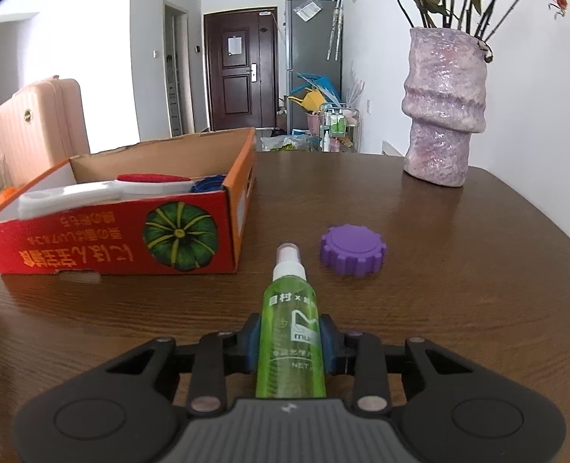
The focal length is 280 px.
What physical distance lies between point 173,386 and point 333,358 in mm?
55

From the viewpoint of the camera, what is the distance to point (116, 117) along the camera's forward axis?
2.325 metres

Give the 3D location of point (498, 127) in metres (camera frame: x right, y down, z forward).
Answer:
(0.454, -0.235, 0.450)

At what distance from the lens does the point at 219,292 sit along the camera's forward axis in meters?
0.200

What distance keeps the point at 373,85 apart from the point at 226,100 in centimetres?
348.4

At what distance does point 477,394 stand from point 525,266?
26.1cm

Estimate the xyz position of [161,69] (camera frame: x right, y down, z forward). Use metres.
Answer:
(-1.454, -1.956, 2.742)

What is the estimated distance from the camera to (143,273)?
21.4 centimetres

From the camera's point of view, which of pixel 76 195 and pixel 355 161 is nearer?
pixel 76 195

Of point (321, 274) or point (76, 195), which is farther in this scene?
point (321, 274)

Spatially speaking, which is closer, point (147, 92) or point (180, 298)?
point (180, 298)

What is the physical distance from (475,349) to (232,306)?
0.169 m

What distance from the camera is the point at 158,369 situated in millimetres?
67

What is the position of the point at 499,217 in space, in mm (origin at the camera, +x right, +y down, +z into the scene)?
(292, -26, 307)

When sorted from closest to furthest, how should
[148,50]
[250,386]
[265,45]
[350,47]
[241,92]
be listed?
[250,386] < [350,47] < [148,50] < [265,45] < [241,92]

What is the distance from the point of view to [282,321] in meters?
0.126

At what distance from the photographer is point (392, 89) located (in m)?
1.177

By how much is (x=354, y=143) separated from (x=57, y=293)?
1.987m

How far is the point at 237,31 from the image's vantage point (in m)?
3.693

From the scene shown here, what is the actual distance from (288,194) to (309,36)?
2784 millimetres

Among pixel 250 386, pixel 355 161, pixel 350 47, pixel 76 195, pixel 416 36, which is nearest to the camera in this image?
pixel 250 386

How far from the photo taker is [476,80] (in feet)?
0.937

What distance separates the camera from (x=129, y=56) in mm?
2017
